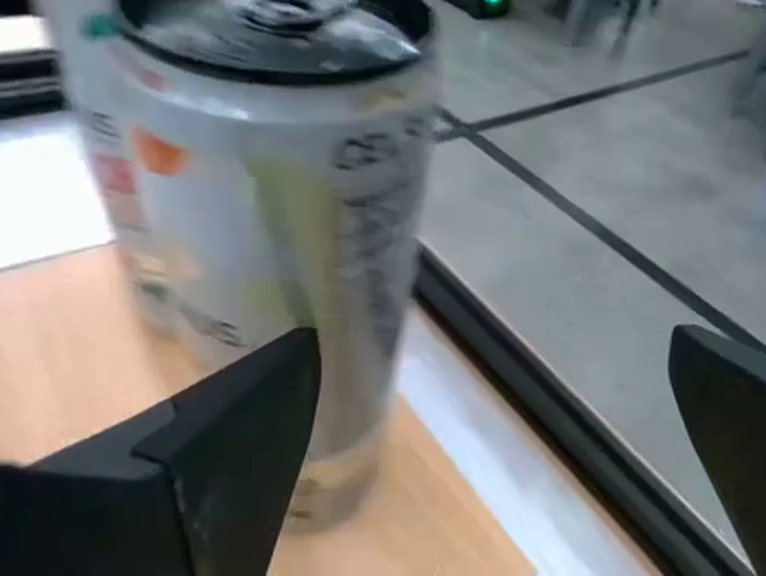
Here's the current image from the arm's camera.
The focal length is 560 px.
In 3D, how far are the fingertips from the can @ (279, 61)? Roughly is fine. 7 cm
